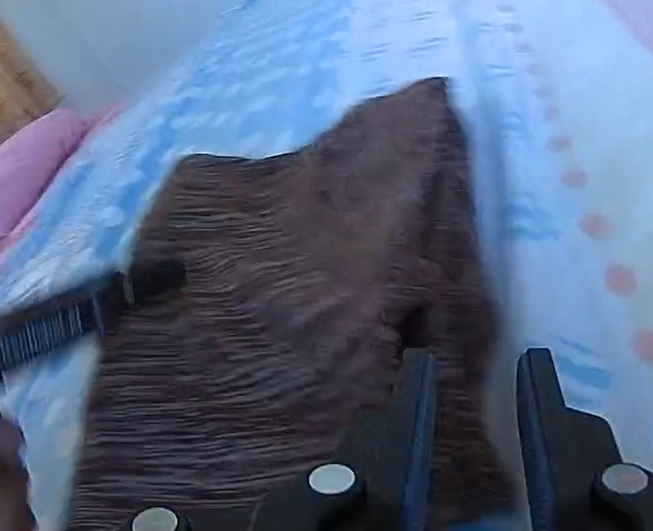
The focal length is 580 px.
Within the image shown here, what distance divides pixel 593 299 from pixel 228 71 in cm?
72.7

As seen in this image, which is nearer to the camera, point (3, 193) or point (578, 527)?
point (578, 527)

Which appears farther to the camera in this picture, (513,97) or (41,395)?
(41,395)

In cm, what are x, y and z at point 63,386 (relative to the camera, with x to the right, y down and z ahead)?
(-21.2, 9.6, 42.1)

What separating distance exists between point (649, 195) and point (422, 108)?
148 mm

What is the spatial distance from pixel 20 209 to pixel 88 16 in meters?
1.553

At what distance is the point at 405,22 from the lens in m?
0.510

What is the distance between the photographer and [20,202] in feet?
3.816

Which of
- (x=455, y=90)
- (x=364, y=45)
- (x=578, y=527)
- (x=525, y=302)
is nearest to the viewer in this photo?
(x=578, y=527)

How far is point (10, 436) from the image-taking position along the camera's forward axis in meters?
0.222

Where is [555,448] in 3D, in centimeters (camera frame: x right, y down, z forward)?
(3.4, 2.9, 8.2)

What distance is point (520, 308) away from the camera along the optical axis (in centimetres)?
20.7

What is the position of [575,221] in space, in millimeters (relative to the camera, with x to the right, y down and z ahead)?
(100, -17, 218)

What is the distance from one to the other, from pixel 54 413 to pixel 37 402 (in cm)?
5.0

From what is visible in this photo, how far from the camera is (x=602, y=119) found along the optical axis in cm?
24.9

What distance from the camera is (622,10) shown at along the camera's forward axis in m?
0.307

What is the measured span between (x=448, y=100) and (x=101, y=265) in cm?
39.1

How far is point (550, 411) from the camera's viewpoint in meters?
0.092

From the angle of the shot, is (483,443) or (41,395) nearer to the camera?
(483,443)

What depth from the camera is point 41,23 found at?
2.131 m

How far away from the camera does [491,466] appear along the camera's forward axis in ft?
0.534

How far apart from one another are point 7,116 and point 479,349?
190.8 cm

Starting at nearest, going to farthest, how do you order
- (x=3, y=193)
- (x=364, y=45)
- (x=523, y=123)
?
(x=523, y=123) < (x=364, y=45) < (x=3, y=193)
